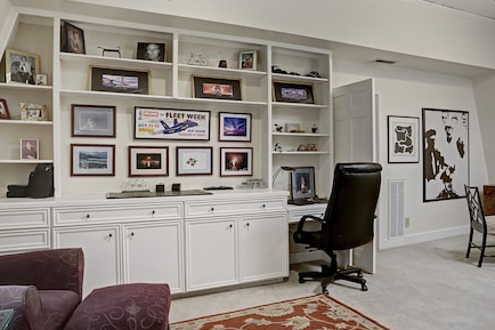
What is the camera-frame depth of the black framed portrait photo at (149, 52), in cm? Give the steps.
Edge pixels: (136, 50), (165, 52)
Physical span across the view ≈ 27.1 cm
Span in the image = sqrt((165 - 136)^2 + (52 - 50)^2) = 29 px
Focal length ≈ 370 px
Depth = focal length * physical span / span in the image = 370 * 27.1 / 29 = 345.8 cm
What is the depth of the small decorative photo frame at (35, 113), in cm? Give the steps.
Edge pixels: (20, 111), (47, 113)
Physical span across the view ≈ 23.1 cm
Span in the image = sqrt((47 - 20)^2 + (113 - 111)^2) = 27 px
Depth = focal length * physical span / span in the image = 370 * 23.1 / 27 = 316.6 cm
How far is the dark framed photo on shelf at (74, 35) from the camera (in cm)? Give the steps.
Edge pixels: (66, 20), (66, 52)
Physical span across the view ≈ 27.1 cm
Span in the image = 52 - 20 = 32 px
Depth = focal length * physical span / span in the image = 370 * 27.1 / 32 = 313.3 cm
